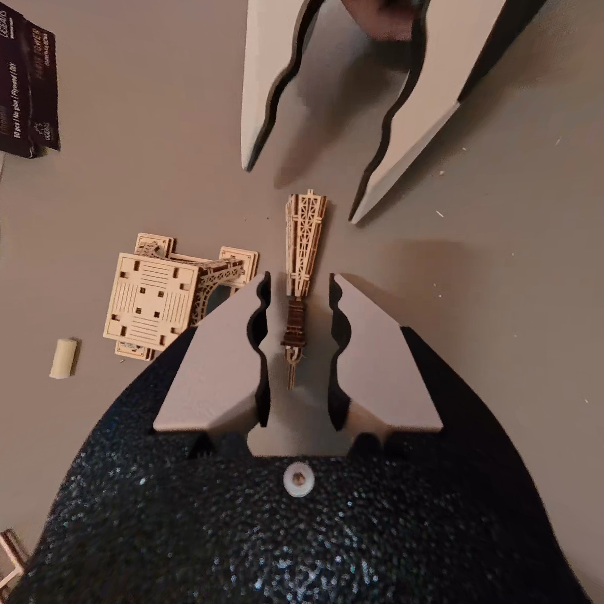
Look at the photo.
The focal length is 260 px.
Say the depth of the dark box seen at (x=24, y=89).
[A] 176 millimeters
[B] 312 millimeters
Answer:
A
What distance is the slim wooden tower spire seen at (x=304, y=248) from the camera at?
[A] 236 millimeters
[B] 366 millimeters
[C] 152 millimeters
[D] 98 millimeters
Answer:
C
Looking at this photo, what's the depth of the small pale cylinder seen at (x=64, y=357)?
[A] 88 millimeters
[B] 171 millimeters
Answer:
B
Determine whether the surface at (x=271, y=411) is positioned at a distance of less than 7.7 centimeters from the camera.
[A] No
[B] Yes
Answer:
A
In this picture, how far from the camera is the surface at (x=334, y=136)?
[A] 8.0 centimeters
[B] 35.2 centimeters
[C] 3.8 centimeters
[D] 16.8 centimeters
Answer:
D
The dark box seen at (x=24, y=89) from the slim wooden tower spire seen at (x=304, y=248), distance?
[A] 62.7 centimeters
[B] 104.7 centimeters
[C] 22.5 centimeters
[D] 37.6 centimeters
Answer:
C
